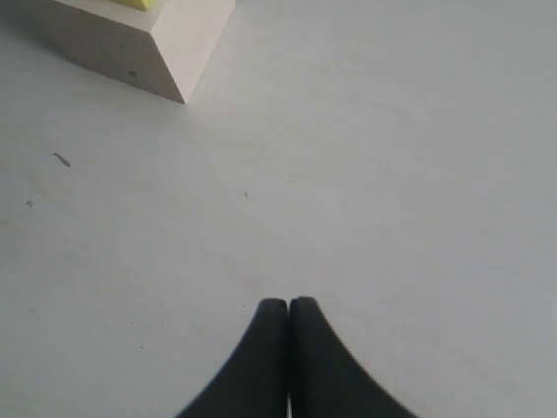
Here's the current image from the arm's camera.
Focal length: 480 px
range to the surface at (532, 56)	0.311 metres
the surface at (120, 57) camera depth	0.278 metres
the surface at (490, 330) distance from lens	0.273 metres
